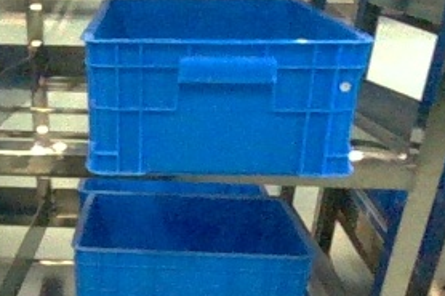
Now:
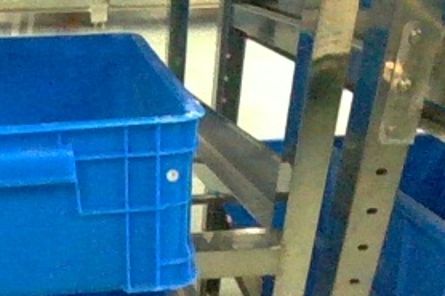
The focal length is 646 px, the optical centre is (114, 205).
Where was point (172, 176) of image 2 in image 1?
[344, 87]
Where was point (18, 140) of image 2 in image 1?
[237, 49]
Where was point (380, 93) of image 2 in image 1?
out of view
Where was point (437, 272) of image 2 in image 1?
out of view
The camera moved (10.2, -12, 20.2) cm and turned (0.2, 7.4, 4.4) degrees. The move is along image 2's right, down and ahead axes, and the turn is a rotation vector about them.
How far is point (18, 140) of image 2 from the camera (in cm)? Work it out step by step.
In image 1: (237, 49)
Lens distortion: small
With the camera's turn undone = (237, 49) rotated by (-0.2, -7.4, -4.4) degrees = (140, 48)
Parallax in x = 140 − 18 = 122 px
Pixels from centre = 140 − 114 = 26 px
Depth = (focal length × move right − pixels from centre × move ahead) / parallax = (646 × 10.2 − 26 × 20.2) / 122 = (6589.2 − 525.2) / 122 = 6064 / 122 = 49.7 cm
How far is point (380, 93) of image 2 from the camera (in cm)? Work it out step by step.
In image 1: out of view, so can't triangulate
Estimated depth ≈ 64.5 cm
